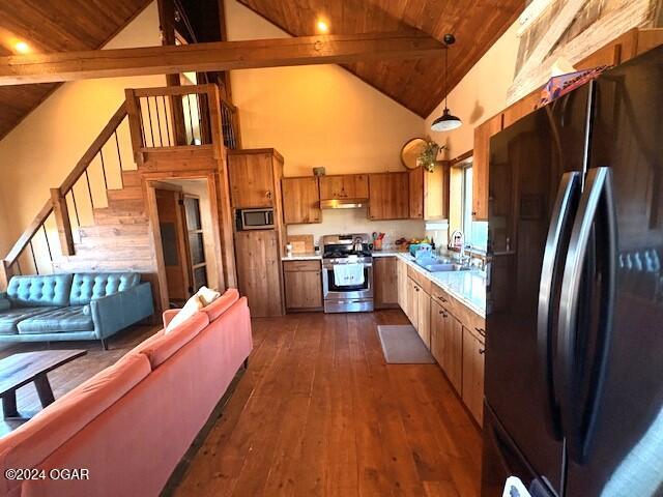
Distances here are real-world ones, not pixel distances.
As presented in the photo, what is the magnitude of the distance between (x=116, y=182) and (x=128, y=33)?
2.57 metres

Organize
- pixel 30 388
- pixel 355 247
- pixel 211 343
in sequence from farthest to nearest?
pixel 355 247 → pixel 30 388 → pixel 211 343

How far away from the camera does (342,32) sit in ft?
12.0

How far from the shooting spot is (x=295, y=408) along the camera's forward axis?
2.28 metres

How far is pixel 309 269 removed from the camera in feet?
14.5

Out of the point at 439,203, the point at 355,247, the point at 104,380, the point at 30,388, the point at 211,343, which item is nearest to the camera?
the point at 104,380

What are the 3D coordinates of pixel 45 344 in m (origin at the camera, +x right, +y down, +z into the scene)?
(-3.71, 1.24, 3.63)

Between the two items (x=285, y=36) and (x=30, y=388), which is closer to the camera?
(x=30, y=388)

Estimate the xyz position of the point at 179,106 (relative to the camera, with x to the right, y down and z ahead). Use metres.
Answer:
(-2.47, -2.32, 4.57)

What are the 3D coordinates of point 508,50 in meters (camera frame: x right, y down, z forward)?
(1.44, -1.62, 2.29)

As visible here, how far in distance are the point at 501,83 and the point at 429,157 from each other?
4.28 feet

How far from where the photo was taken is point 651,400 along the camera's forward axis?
569 mm

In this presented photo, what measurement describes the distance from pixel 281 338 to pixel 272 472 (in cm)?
194

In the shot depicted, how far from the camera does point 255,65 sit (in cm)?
310

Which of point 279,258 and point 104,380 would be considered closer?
point 104,380

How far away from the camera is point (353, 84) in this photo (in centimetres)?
469

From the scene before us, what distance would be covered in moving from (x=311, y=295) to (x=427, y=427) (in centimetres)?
268

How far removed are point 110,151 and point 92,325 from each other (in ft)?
11.1

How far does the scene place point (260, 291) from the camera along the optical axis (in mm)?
4406

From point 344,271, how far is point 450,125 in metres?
2.39

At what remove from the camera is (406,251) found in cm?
455

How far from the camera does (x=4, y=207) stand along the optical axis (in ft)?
17.0
